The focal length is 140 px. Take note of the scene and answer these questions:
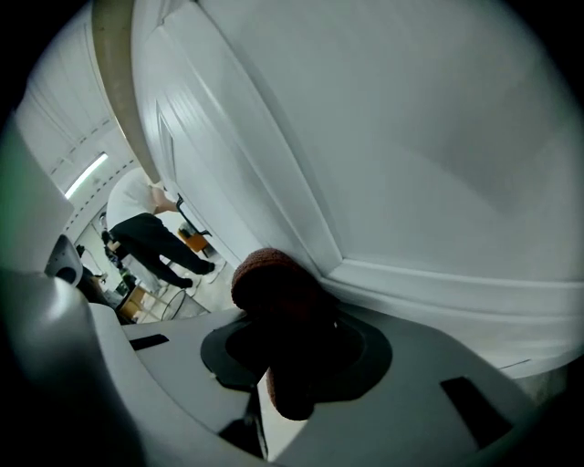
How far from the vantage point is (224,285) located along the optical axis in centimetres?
102.5

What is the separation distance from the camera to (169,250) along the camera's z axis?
86.6cm

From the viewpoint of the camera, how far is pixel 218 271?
121.4cm

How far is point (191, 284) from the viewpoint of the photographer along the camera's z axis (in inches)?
45.22

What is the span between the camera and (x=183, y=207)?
0.870 feet

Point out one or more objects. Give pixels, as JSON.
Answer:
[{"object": "raised moulding", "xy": [429, 278]}]

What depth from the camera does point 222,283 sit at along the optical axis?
3.475 ft

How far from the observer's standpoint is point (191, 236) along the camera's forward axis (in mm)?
1581

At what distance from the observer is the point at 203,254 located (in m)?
1.739
